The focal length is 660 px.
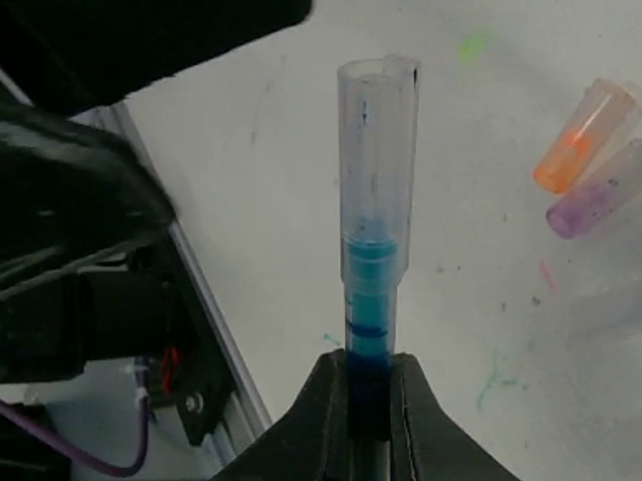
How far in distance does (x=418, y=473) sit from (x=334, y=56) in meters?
0.29

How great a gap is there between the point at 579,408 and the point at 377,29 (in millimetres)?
189

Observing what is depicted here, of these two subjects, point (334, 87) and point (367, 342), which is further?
point (334, 87)

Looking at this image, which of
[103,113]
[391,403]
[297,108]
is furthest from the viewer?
[103,113]

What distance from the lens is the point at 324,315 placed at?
13.53 inches

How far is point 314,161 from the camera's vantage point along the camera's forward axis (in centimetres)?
35.2

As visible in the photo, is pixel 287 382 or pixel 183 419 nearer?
pixel 287 382

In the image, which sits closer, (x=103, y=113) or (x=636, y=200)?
(x=636, y=200)

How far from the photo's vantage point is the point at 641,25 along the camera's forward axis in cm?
19.4

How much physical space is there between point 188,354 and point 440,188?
26.6 cm

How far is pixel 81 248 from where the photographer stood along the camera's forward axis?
0.08 m

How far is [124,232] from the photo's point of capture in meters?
0.08

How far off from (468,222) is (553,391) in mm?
72

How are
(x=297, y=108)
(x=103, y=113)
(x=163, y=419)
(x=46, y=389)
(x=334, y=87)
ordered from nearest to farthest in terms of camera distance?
(x=334, y=87) < (x=297, y=108) < (x=163, y=419) < (x=103, y=113) < (x=46, y=389)

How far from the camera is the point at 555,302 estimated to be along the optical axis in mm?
221

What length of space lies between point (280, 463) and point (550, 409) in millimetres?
167

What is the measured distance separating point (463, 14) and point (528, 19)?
0.114ft

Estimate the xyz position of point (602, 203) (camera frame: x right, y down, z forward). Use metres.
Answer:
(0.091, -0.012, 0.205)

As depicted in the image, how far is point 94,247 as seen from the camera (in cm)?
8.2

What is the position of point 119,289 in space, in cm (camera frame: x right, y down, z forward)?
(-13.6, 3.3, 46.0)

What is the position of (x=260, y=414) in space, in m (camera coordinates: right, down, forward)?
(-0.035, 0.104, 0.399)

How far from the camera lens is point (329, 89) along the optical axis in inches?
13.41

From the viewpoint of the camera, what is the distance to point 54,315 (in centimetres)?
41.5
